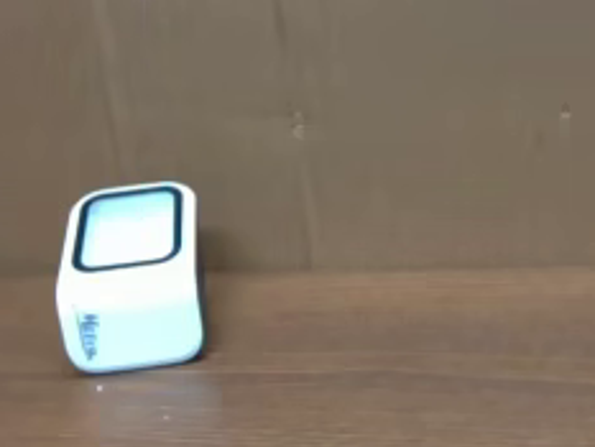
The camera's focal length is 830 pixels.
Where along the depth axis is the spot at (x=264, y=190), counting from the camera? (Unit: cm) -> 65.4 centimetres.
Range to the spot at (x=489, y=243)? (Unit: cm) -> 62.0 centimetres.
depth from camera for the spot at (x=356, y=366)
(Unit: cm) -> 51.1 centimetres.
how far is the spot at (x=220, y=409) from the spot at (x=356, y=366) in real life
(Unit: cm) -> 8.9 centimetres.
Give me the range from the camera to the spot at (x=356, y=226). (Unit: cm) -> 64.4 centimetres.
